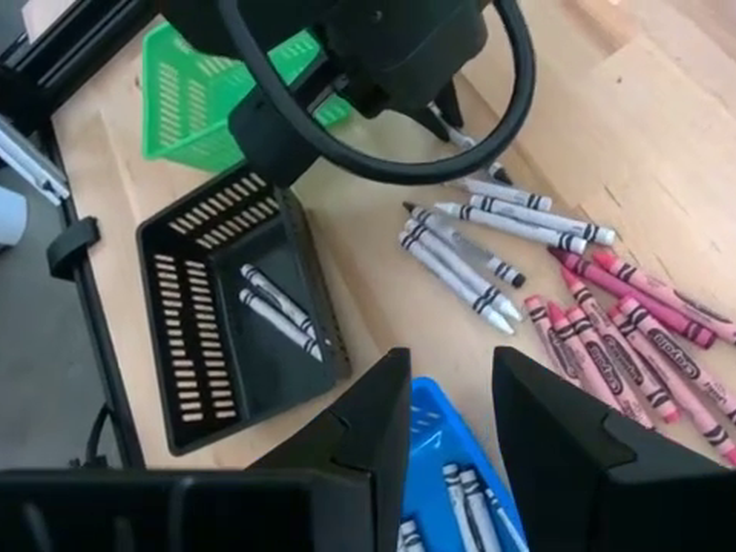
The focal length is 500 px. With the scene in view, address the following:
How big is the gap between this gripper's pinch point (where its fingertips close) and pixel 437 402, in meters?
0.120

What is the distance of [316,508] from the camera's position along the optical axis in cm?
3.5

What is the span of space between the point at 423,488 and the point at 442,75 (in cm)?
20.9

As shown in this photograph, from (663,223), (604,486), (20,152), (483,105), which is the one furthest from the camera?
(20,152)

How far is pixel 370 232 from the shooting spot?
0.324 m

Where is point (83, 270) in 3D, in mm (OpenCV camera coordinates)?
(-243, -5, 445)

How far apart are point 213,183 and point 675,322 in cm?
27.4

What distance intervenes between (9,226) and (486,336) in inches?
86.31

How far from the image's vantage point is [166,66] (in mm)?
393

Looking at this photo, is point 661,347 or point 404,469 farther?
point 661,347

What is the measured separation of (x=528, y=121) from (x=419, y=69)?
0.122m

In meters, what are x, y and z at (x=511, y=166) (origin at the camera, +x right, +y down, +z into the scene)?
(0.086, -0.066, 0.291)

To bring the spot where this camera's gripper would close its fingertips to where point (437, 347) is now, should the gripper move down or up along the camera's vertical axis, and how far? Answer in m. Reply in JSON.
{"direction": "down", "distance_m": 0.022}

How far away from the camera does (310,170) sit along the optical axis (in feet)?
1.176

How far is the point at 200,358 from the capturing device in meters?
0.329

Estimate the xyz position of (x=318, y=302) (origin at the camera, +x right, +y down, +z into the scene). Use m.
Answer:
(-0.028, 0.015, 0.287)

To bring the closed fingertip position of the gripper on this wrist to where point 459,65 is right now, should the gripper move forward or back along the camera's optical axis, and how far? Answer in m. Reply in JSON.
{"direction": "forward", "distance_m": 0.099}

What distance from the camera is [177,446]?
285mm

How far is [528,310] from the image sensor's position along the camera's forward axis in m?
0.263

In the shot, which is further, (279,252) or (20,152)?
(20,152)

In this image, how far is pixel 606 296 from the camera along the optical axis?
249 millimetres

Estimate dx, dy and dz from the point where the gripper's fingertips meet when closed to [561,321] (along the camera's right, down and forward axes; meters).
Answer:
(0.082, 0.004, 0.143)

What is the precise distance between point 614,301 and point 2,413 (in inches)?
82.12

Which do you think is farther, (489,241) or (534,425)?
(489,241)

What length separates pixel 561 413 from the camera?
7.1 centimetres

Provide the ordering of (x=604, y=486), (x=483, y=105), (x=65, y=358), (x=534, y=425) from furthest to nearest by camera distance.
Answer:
(x=65, y=358), (x=483, y=105), (x=534, y=425), (x=604, y=486)

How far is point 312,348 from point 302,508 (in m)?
0.280
